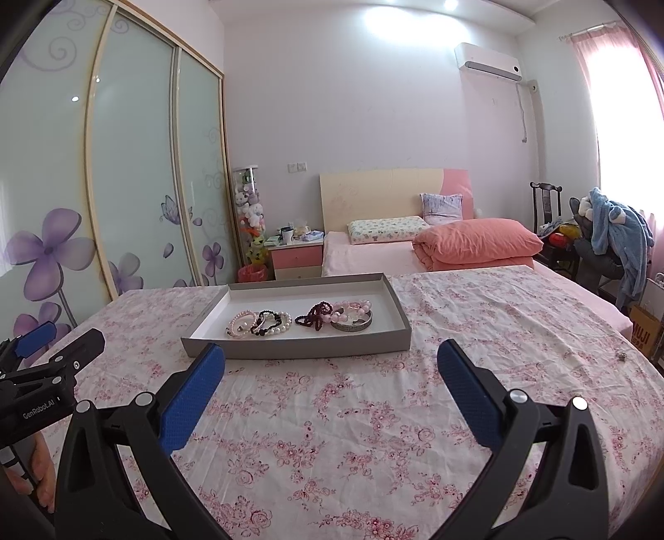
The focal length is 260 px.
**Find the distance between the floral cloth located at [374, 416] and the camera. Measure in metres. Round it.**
0.23 metres

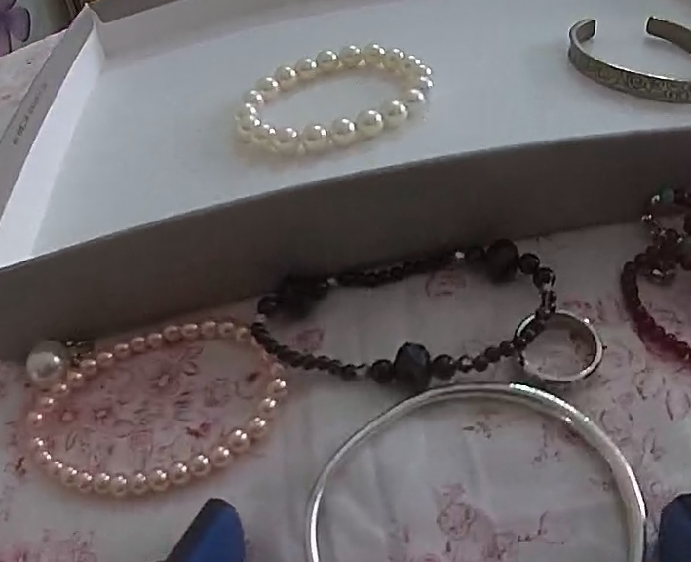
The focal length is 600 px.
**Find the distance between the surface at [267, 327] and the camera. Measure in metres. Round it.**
0.16 metres

